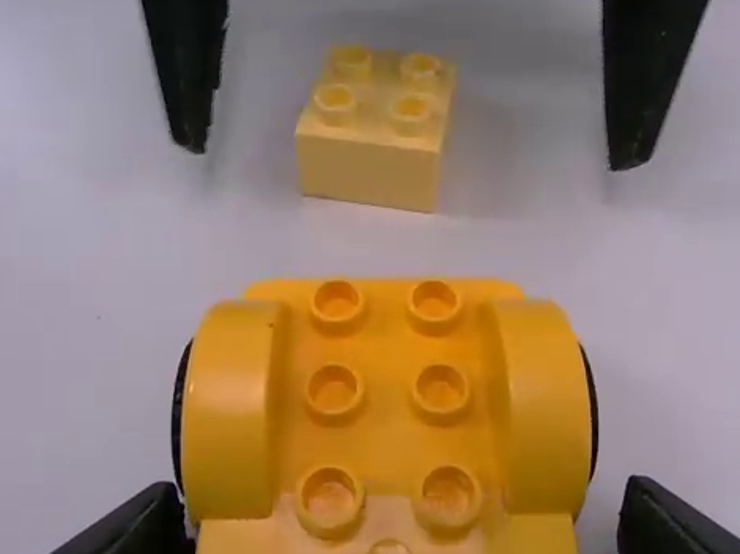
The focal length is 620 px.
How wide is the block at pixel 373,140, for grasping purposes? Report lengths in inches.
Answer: roughly 1.3 inches
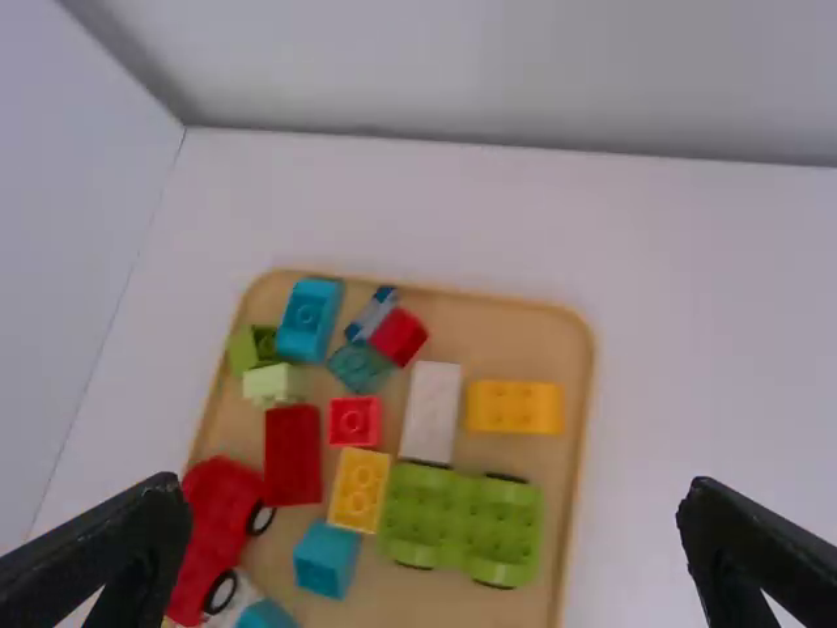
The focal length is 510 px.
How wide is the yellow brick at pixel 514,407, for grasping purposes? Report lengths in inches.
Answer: roughly 1.3 inches
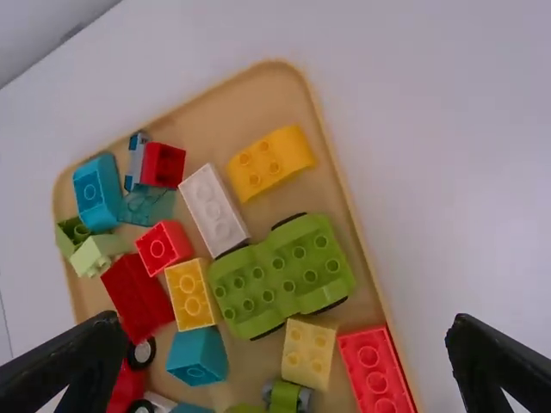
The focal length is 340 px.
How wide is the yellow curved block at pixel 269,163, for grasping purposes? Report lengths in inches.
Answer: roughly 1.3 inches
